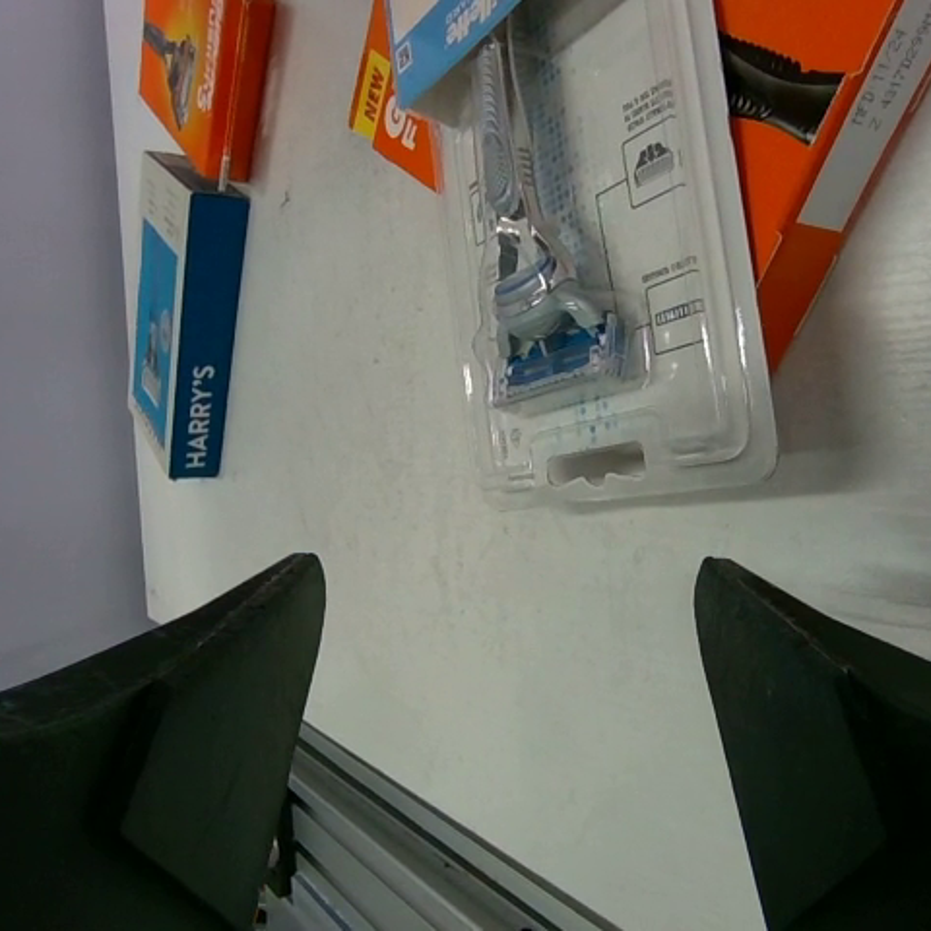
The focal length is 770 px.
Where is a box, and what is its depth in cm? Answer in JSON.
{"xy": [192, 233], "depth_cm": 43.5}
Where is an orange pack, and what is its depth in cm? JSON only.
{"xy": [827, 76], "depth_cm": 13.9}
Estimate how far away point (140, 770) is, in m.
0.077
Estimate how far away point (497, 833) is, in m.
0.284
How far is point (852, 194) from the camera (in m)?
0.155
